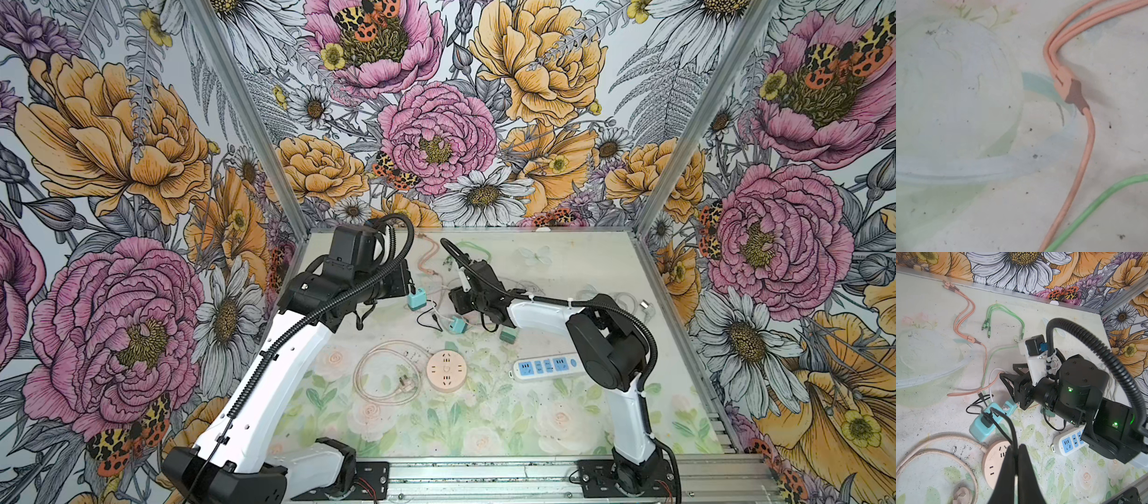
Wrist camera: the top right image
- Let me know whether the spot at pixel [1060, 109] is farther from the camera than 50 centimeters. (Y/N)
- N.
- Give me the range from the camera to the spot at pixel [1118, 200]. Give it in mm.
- 156 millimeters.
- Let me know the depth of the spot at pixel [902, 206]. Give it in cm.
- 20.7 centimeters.
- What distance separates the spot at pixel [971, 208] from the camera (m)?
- 0.188 meters.
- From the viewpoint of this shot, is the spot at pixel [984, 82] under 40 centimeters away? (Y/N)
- Y.
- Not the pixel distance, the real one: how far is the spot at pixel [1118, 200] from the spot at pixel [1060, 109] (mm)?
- 72 millimeters.
